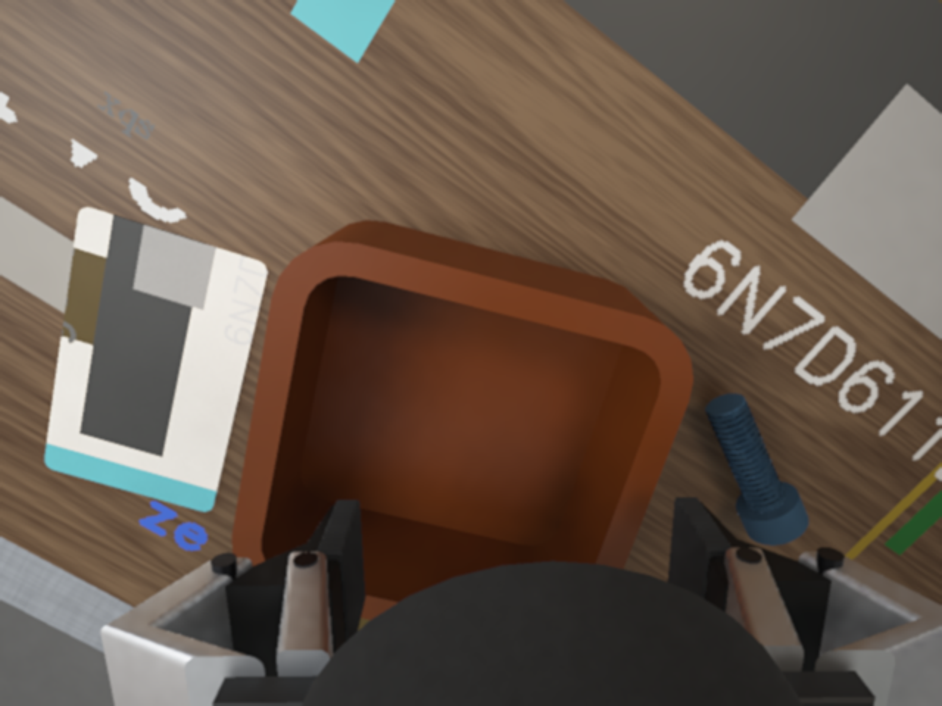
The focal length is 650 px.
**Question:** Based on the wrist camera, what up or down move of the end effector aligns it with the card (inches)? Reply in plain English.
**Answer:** The gripper's vertical error to the card, expressed in its own frame, is 1.1 inches up.

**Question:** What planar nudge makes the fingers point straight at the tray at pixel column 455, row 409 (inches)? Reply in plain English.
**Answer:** To center the tray on the tool axis, the gripper moves 0.6 inches left and 0.5 inches up.

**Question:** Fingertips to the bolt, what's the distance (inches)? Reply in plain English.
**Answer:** The gap from the gripper tips to the bolt is around 3.3 inches.

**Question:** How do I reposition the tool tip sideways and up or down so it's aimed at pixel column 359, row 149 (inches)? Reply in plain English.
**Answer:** In the plane perpendicular to the gripper's axis, the tool must move to align with pixel column 359, row 149 by 1.6 inches left and 3.5 inches up.

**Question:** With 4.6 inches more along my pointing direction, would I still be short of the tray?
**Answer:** no

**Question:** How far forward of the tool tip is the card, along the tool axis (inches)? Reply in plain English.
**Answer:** To be level with the card, the gripper must still advance 2.2 inches.

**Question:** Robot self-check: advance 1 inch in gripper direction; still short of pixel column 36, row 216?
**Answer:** yes

